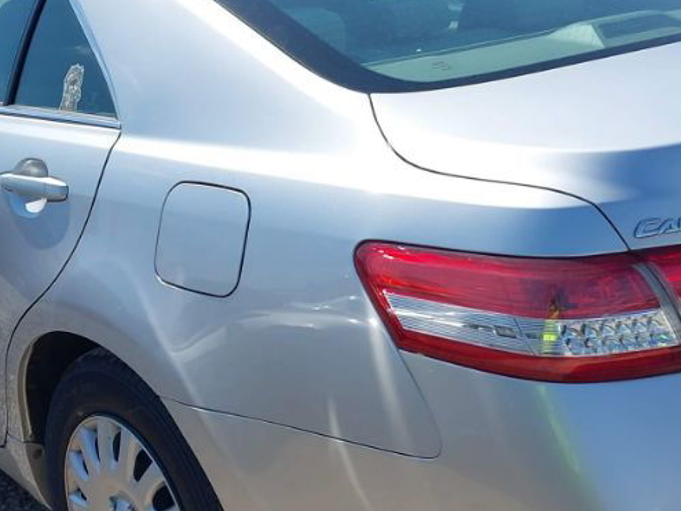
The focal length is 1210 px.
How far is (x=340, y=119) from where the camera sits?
2009 mm

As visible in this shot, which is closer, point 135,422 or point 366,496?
point 366,496

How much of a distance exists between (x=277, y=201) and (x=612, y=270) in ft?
1.87

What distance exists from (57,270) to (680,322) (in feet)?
4.06

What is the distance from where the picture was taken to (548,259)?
5.58 ft

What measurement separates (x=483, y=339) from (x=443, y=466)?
20cm

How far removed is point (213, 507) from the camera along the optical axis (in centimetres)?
217

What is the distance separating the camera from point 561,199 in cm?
172

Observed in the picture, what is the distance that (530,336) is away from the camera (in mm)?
1703

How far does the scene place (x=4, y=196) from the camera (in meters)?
2.58

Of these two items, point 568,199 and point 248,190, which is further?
point 248,190

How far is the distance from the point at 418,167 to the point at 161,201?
0.55m

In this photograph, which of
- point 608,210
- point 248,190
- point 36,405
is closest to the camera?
point 608,210

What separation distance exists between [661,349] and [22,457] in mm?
1592

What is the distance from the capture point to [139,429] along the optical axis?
228 centimetres

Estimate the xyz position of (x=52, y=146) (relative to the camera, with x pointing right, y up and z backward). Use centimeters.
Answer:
(-59, 22, -250)

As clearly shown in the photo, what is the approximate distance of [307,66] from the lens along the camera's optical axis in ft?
7.02

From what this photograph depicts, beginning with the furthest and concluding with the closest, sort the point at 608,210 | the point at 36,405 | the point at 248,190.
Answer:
the point at 36,405 > the point at 248,190 > the point at 608,210

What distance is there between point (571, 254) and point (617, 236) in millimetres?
71

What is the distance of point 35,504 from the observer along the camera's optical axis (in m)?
3.44

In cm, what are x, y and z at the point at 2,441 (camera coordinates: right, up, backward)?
(-78, -43, -282)

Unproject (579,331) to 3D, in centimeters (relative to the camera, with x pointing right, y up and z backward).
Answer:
(34, -11, -170)

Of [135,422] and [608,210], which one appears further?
[135,422]
